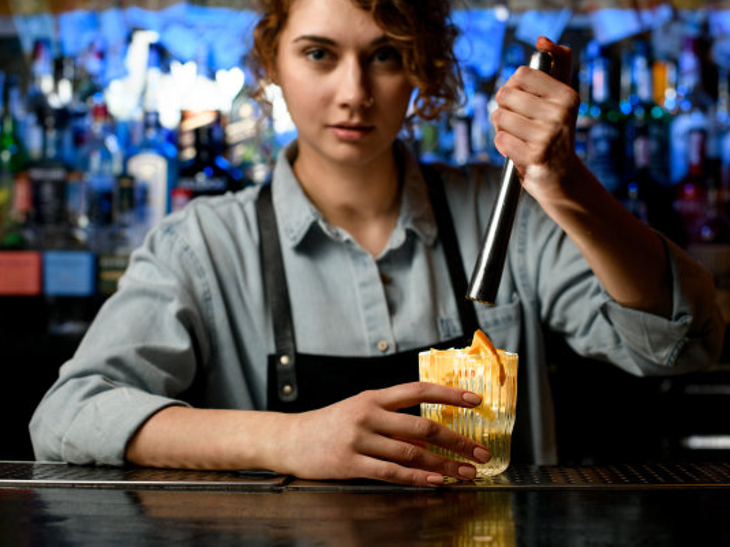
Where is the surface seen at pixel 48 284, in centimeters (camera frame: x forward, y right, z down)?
(227, -73, 3)

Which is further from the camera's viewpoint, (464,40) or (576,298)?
(464,40)

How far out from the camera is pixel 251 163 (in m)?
2.43

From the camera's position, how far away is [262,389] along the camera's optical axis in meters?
1.49

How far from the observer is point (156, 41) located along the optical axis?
2.52 m

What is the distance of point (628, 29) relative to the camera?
8.21ft

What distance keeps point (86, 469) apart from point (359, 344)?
477 millimetres

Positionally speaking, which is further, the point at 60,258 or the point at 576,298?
the point at 60,258

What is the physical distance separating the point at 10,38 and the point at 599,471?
2253 mm

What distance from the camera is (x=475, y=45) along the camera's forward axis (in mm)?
2458

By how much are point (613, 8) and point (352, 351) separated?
1468 millimetres

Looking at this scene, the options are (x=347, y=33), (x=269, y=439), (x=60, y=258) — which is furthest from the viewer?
(x=60, y=258)

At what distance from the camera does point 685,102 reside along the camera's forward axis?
7.90 feet

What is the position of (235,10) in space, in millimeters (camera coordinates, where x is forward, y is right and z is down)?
(2588, -342, -696)

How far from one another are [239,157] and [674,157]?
1076mm

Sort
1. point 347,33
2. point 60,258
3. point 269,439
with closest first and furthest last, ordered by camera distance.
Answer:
point 269,439 < point 347,33 < point 60,258

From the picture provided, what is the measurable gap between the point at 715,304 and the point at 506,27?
130 cm

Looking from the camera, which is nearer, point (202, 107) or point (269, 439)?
point (269, 439)

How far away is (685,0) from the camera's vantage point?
2.48 m

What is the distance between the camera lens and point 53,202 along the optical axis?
7.78 ft

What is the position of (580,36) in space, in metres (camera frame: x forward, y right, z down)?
(2.55, 0.56, -0.62)

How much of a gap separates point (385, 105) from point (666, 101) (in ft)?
3.99

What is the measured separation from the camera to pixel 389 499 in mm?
920
